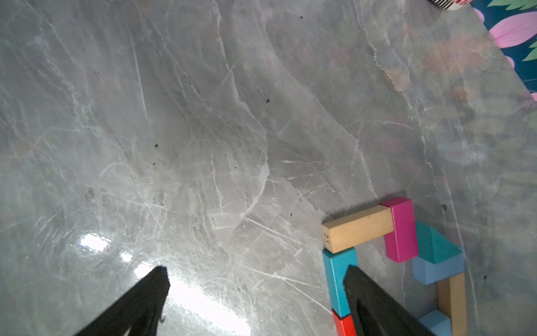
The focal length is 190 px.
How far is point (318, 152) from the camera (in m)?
0.19
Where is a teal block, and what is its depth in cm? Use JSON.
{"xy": [437, 249], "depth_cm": 19.5}
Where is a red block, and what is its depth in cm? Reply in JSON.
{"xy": [344, 323], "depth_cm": 19.1}
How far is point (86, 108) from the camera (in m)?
0.14
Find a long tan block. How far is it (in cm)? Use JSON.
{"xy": [368, 224], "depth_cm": 19.2}
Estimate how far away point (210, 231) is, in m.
0.17
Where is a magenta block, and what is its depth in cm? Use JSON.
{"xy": [401, 239], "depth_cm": 20.2}
